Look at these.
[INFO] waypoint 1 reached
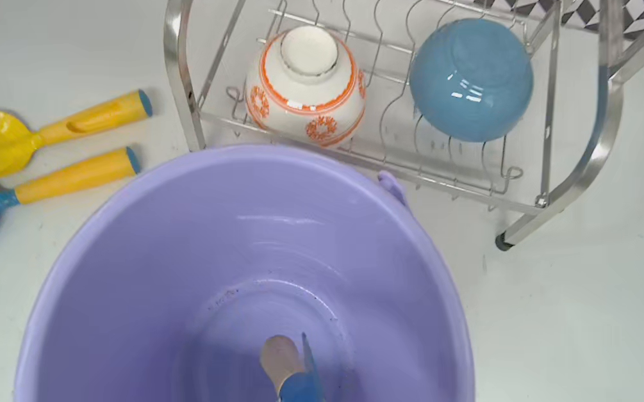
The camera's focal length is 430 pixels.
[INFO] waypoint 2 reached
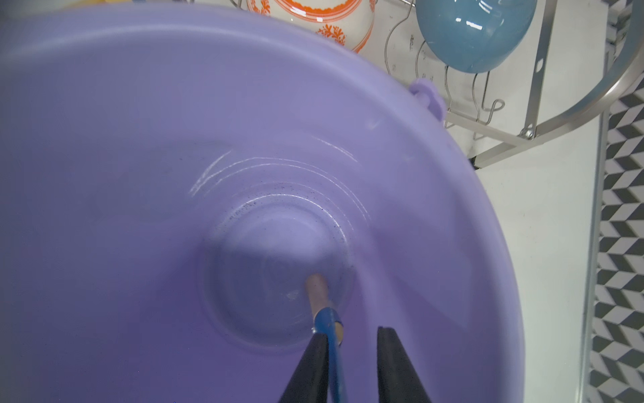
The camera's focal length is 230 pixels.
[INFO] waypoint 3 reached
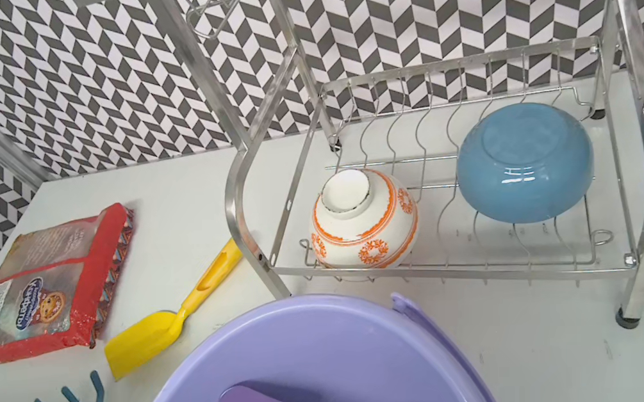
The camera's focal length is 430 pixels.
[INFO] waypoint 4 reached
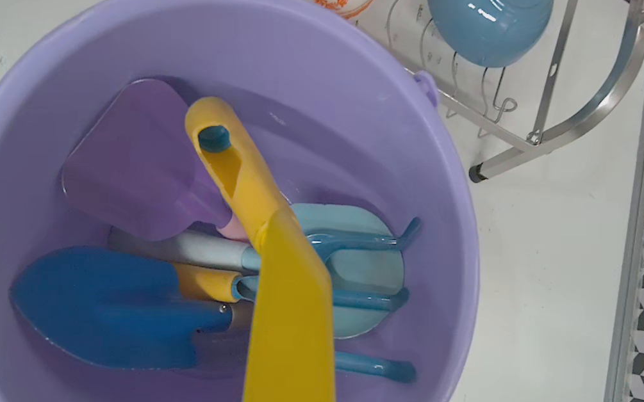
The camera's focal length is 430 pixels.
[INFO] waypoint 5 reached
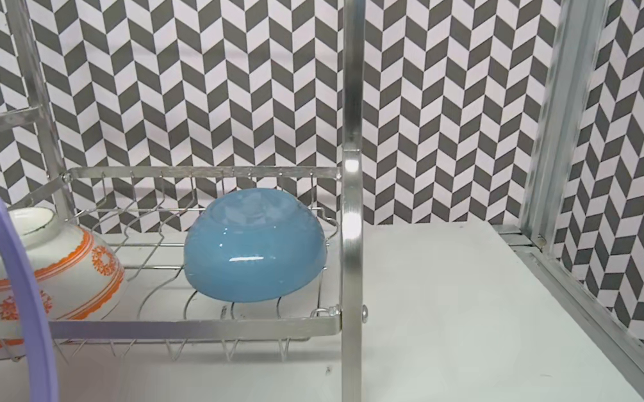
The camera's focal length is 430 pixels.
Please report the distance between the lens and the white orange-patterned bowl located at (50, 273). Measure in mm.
~258mm
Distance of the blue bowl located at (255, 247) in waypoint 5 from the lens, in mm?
~298mm
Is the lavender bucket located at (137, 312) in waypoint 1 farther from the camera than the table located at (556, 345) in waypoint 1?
Nope
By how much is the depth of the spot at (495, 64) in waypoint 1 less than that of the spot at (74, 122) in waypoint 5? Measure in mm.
104mm
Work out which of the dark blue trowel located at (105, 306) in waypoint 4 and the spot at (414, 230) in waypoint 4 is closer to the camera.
The dark blue trowel located at (105, 306) in waypoint 4
